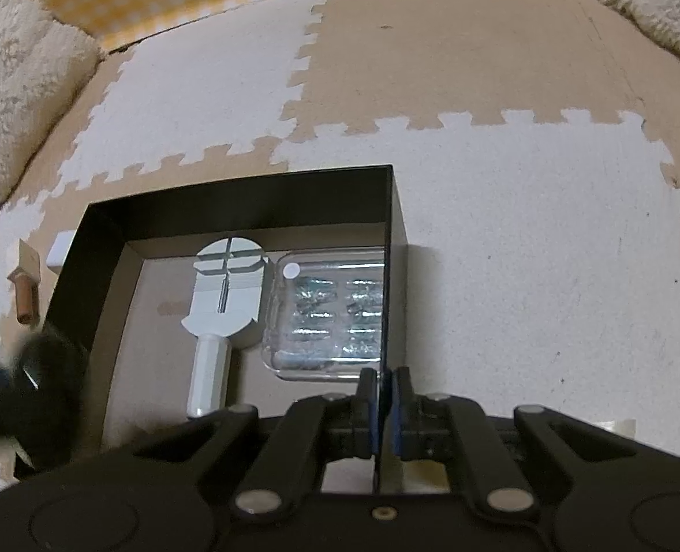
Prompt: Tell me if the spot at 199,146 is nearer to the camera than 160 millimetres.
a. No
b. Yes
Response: a.

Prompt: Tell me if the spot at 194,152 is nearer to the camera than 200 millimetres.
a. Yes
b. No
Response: b.

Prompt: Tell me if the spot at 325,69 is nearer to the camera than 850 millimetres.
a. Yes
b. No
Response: a.

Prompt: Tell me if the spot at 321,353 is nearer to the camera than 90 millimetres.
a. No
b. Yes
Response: a.

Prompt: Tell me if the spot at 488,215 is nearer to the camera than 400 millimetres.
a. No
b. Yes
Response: b.

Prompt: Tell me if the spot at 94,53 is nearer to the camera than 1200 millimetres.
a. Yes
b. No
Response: a.

